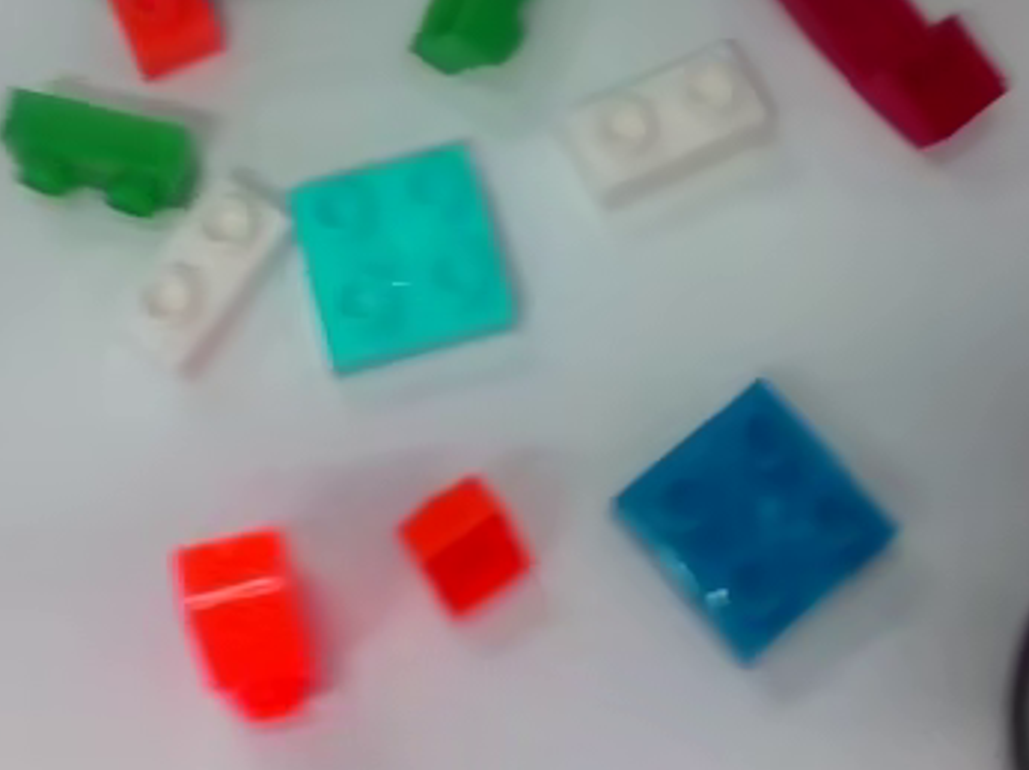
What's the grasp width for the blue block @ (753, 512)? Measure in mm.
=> ~32 mm.
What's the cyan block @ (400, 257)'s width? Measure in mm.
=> ~33 mm.
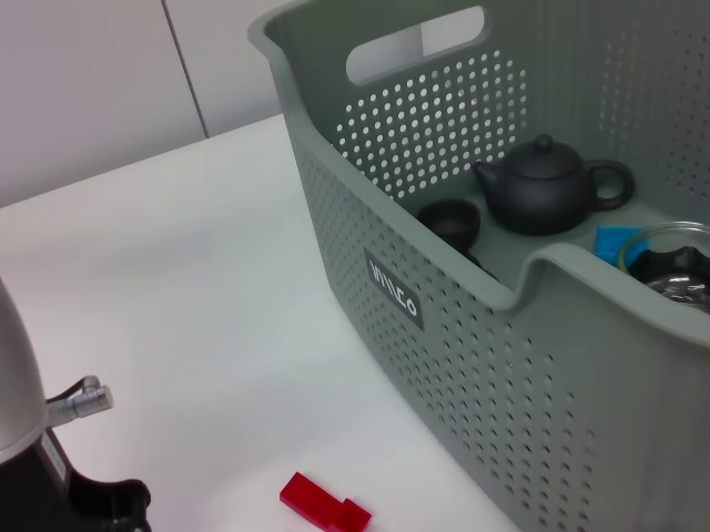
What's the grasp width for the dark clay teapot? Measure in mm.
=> ~94 mm.
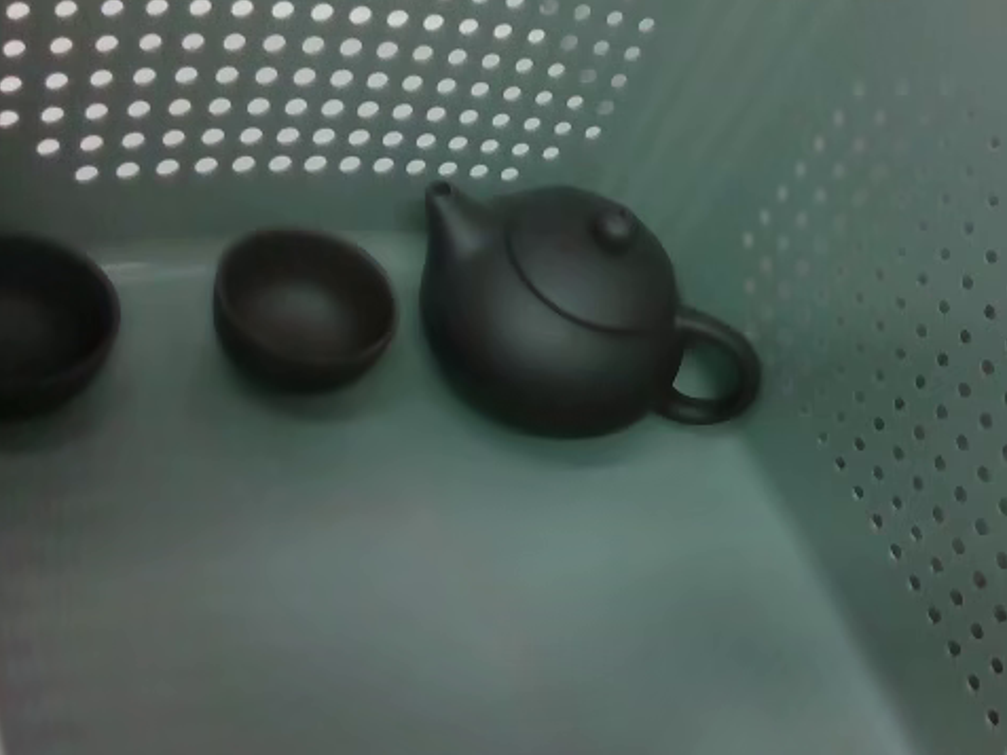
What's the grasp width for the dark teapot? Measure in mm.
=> ~86 mm.
